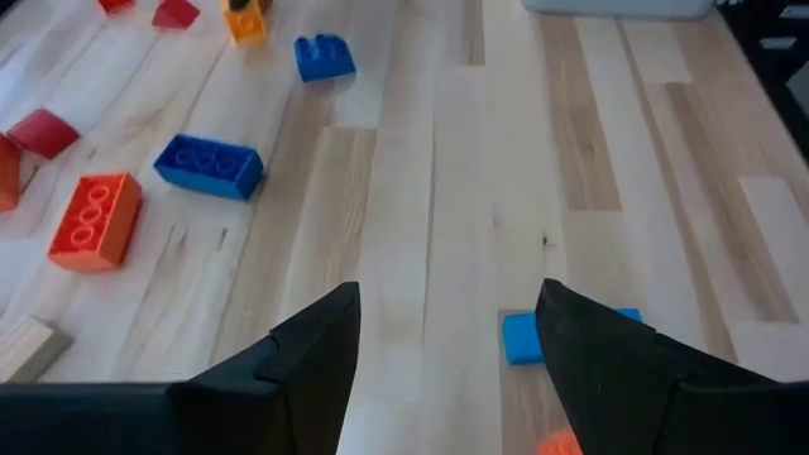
> lateral offset of the red block at [43, 134] from the gripper fingers? I need it in centimeters.
The side-to-side move that centers the gripper on the red block at [43, 134] is 28.7 centimetres left.
> With depth held fixed, what translation aligns the gripper with the blue-topped block at [209, 166]? I need it in centimeters.
Centering the claw on the blue-topped block at [209, 166] means moving it 14.7 centimetres left and 0.2 centimetres up.
> how far left-right is the blue brick at [521, 336] relative to the hand
I need it in centimeters.
The left/right gap between the gripper fingers and the blue brick at [521, 336] measures 5.1 centimetres right.
